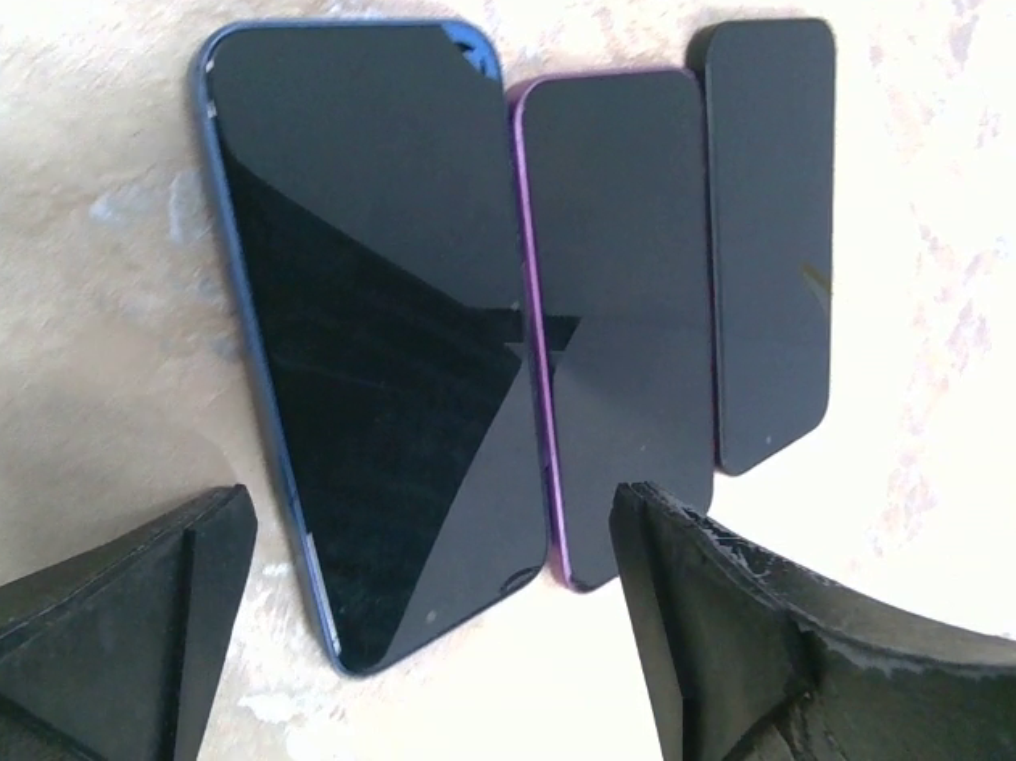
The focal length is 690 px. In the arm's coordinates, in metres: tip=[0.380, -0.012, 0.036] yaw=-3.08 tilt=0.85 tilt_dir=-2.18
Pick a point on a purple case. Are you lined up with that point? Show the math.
Purple case: pixel (615, 311)
Spot straight below the gripper: (393, 474)
Gap right in the image ≈ 0.071 m
Gap up in the image ≈ 0.034 m
Image right, in the arm's axes = (cos(yaw), sin(yaw)) = (cos(-3.08), sin(-3.08)) = (-0.998, -0.062)
Image up, in the arm's axes = (-sin(yaw), cos(yaw)) = (0.062, -0.998)
Move = gap right × image right + gap up × image up = 0.071 × (-0.998, -0.062) + 0.034 × (0.062, -0.998) = (-0.069, -0.038) m
Target = tip + move = (0.380, -0.012) + (-0.069, -0.038) = (0.311, -0.050) m
Distance to move = √((-0.069)² + (-0.038)²) = 0.079 m
Lined up (within 0.02 m)? 0.079 ≥ 0.02, so no
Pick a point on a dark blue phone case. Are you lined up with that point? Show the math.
Dark blue phone case: pixel (375, 343)
Spot straight below the gripper: (393, 474)
Gap right in the image ≈ -0.005 m
Gap up in the image ≈ 0.031 m
Image right, in the arm's axes = (cos(yaw), sin(yaw)) = (cos(-3.08), sin(-3.08)) = (-0.998, -0.062)
Image up, in the arm's axes = (-sin(yaw), cos(yaw)) = (0.062, -0.998)
Move = gap right × image right + gap up × image up = -0.005 × (-0.998, -0.062) + 0.031 × (0.062, -0.998) = (0.007, -0.031) m
Target = tip + move = (0.380, -0.012) + (0.007, -0.031) = (0.387, -0.043) m
Distance to move = √(0.007² + (-0.031)²) = 0.032 m
Lined up (within 0.02 m)? 0.032 ≥ 0.02, so no
